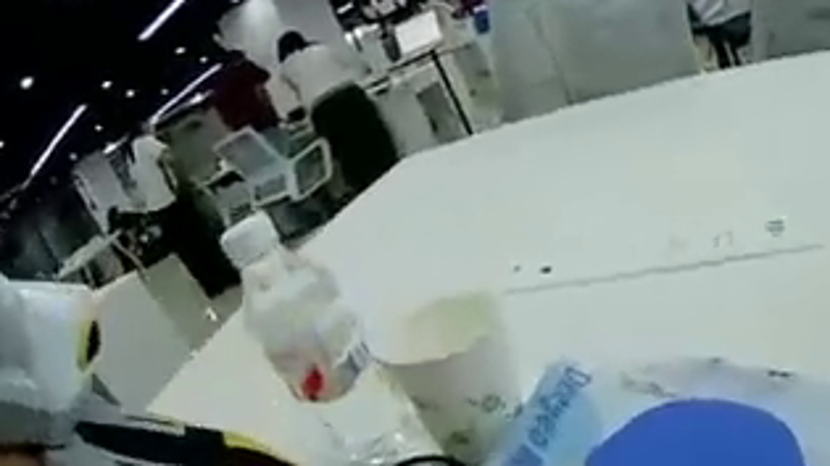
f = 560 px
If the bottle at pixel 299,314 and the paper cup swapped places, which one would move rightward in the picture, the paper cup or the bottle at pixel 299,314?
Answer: the bottle
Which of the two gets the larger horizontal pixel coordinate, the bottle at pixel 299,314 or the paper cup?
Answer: the paper cup
